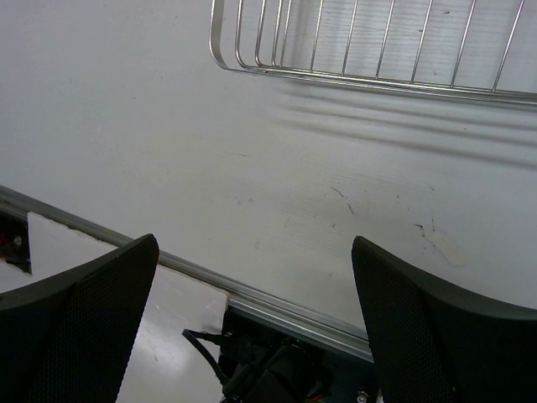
side-to-side offset of the rack at (351, 62) from fingertips
right 3.3 inches
Measured only along the gripper's pointing direction, how far away from the fingertips is the rack at (351, 62)?
8.7 inches
